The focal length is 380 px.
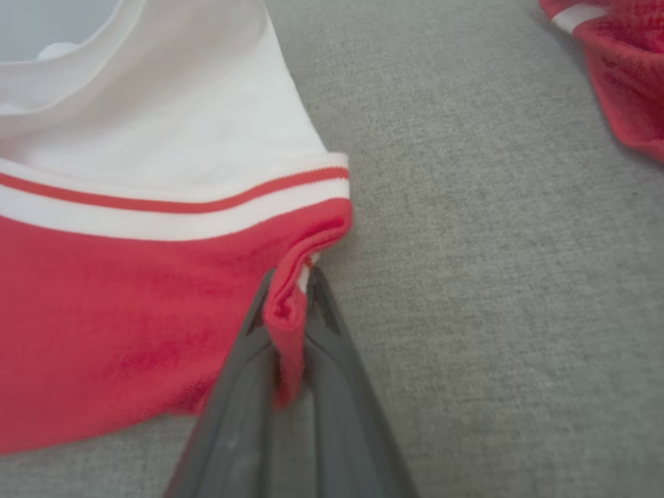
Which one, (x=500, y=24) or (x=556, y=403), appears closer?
(x=556, y=403)

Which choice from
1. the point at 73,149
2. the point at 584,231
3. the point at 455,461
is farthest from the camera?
the point at 73,149

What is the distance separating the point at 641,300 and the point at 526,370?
0.106 feet

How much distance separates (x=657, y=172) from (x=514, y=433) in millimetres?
86

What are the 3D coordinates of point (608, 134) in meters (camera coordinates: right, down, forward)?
(0.083, -0.034, 0.120)

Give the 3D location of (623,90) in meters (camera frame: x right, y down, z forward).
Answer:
(0.092, -0.050, 0.125)

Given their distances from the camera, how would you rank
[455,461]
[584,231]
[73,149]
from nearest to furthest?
[455,461] < [584,231] < [73,149]

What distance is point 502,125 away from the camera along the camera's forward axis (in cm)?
12.9

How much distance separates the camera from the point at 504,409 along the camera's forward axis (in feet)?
0.256

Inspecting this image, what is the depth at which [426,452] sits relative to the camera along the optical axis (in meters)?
0.074

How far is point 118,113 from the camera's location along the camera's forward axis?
15.5 cm

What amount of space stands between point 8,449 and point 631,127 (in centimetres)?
19.5

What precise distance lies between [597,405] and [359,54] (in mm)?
160

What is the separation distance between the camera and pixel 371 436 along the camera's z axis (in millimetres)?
62

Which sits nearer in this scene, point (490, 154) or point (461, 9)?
point (490, 154)

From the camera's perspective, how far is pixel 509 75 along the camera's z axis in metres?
0.146

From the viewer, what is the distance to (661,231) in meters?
0.098

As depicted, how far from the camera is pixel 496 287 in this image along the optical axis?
94 mm

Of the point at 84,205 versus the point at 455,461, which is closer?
the point at 455,461

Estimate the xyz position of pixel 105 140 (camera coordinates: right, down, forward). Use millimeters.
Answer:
(-95, -46, 154)

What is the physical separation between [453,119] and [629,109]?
51mm

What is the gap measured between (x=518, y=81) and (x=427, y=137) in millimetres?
43

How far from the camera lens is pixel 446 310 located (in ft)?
0.302
